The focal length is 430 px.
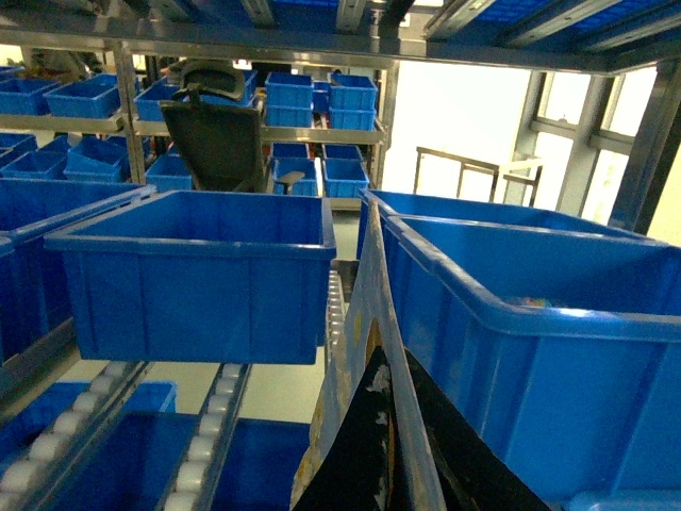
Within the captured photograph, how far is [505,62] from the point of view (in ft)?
2.789

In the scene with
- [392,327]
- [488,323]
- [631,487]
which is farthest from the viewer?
[631,487]

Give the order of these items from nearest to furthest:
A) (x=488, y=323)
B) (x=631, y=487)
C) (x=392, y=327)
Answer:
1. (x=392, y=327)
2. (x=488, y=323)
3. (x=631, y=487)

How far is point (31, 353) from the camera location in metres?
0.527

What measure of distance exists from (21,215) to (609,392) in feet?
3.422

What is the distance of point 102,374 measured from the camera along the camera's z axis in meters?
0.571

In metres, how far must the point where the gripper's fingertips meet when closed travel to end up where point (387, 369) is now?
0.015

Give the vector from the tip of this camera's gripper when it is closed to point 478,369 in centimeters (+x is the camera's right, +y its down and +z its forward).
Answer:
(8.3, 5.3, 21.0)

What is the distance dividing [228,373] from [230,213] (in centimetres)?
44.3

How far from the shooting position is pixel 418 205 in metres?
0.947

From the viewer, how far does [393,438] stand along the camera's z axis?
0.081 metres

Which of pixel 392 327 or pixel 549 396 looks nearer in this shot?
pixel 392 327

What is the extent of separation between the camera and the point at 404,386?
3.16 inches

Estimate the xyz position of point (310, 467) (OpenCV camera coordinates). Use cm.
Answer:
(-1.9, 9.5, 19.9)

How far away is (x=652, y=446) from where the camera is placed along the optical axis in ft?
1.134

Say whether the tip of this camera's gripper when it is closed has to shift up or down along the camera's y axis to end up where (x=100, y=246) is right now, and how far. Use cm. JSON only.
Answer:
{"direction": "up", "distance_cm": 4.5}

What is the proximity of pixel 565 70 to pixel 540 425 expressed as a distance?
80.5 centimetres

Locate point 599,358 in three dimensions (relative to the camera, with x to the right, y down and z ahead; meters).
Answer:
(0.178, 0.067, 0.306)

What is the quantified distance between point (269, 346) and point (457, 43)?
67.8cm

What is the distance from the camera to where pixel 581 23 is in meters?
0.762

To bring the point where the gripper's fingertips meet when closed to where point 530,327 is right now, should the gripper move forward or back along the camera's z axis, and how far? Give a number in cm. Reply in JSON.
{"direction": "forward", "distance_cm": 18.1}

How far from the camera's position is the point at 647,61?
2.510ft

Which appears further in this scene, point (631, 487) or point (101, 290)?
point (101, 290)

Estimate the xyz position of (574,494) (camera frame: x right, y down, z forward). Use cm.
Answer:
(18.4, 19.0, 35.1)

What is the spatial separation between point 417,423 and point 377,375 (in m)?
0.013

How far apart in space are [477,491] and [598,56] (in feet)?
3.350

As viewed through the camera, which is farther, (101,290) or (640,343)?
(101,290)
